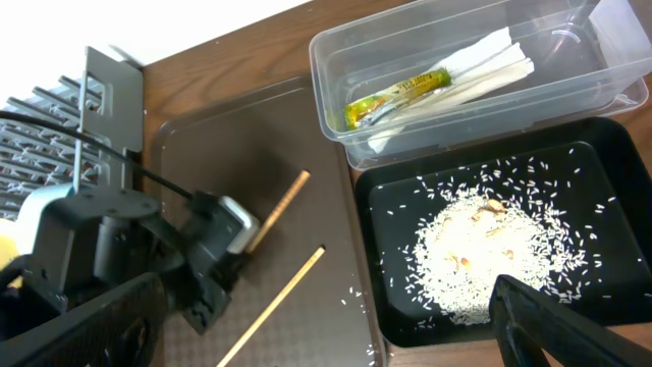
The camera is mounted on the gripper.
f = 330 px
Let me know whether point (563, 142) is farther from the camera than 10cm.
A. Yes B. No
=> A
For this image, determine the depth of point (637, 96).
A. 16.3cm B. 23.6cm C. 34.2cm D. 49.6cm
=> C
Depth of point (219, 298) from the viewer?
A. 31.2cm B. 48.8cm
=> A
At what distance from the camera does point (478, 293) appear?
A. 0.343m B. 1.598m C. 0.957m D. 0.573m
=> A
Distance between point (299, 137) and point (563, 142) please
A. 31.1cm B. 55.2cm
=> A
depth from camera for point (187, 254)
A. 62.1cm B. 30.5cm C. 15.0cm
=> B
